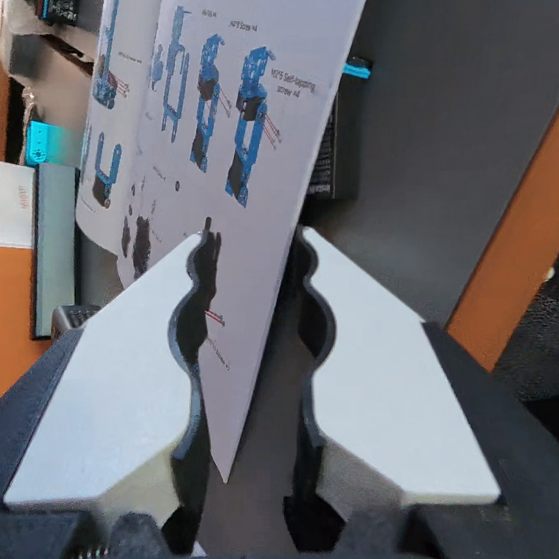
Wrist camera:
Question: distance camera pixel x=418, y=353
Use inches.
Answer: 3.5 inches

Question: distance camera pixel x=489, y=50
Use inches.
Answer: 4.0 inches

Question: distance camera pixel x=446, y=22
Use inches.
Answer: 4.3 inches

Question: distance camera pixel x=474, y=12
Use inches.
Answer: 4.1 inches

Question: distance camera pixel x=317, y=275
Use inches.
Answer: 4.3 inches

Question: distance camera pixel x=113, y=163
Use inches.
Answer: 12.7 inches

